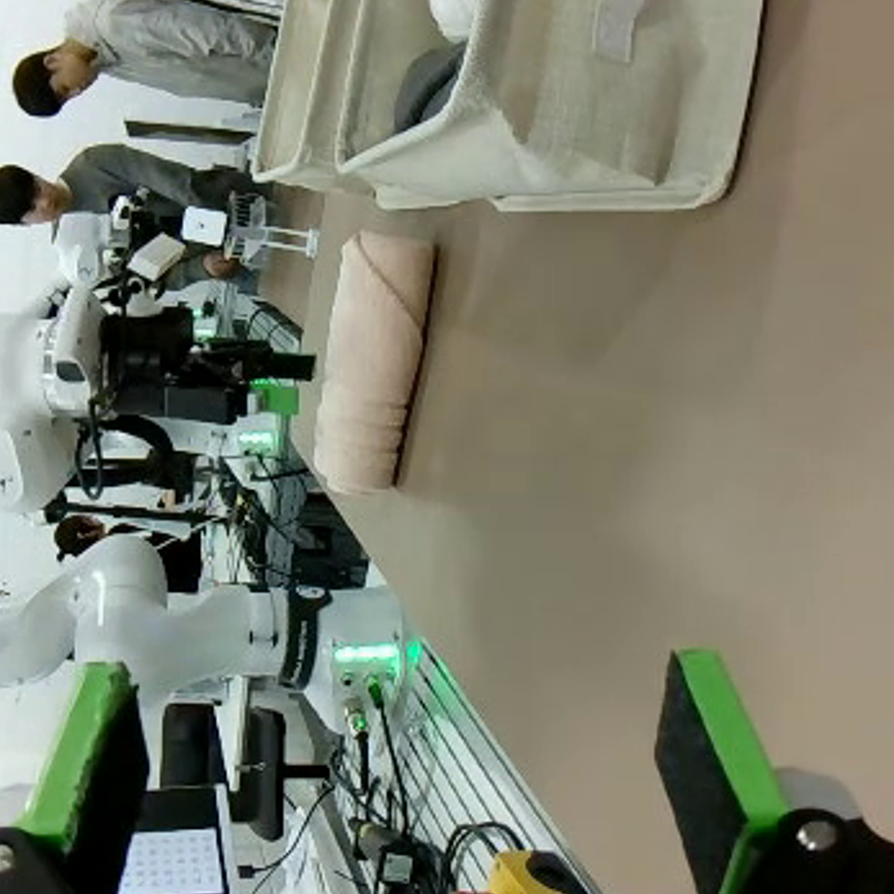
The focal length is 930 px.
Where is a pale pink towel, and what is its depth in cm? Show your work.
Position in the image: (374, 338)
Edges: (352, 494), (390, 236)
Size in the image = √((390 − 352)² + (494 − 236)²) = 261 px
Actual size ≈ 21.4 cm
Depth = focal length × actual size / size in the image = 930 × 21.4 / 261 = 76.3 cm
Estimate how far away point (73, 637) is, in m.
1.048
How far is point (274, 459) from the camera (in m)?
2.263
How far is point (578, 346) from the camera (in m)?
0.503
